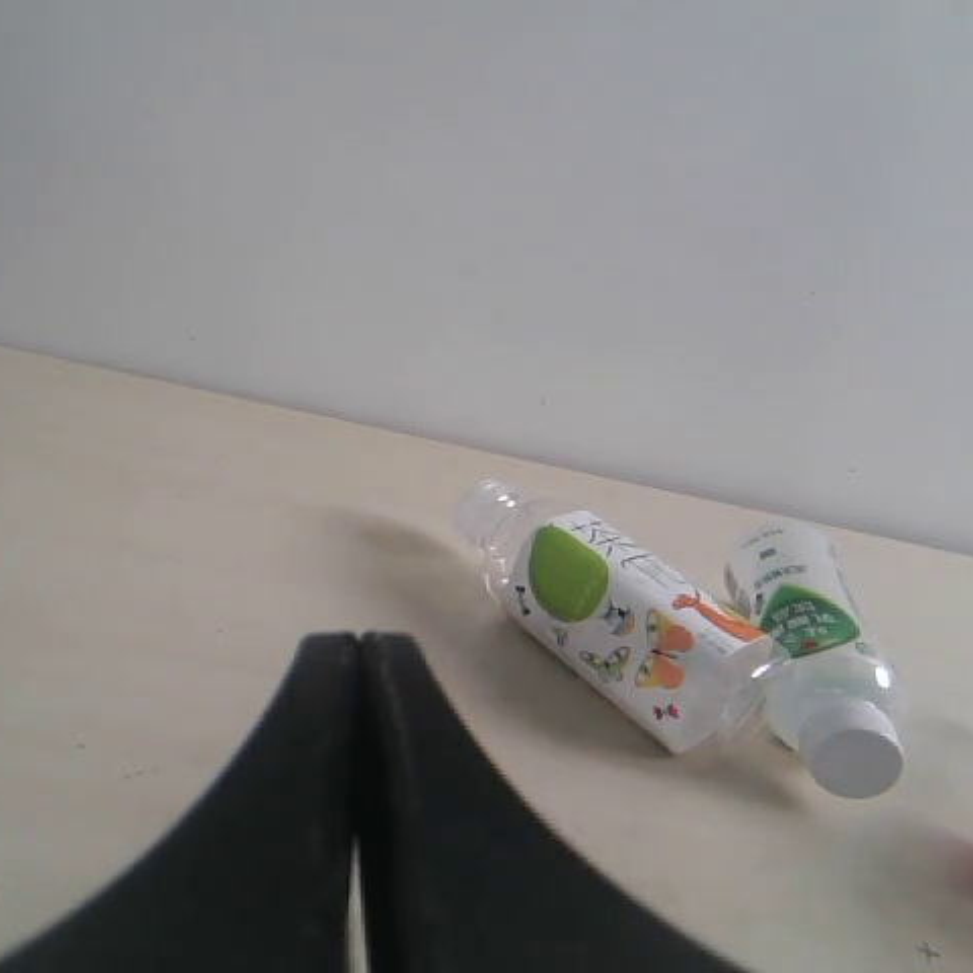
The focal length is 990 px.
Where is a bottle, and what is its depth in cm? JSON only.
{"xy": [665, 653], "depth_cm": 44.4}
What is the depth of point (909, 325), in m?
0.717
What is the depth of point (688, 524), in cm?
71.4
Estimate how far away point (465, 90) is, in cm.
63.0
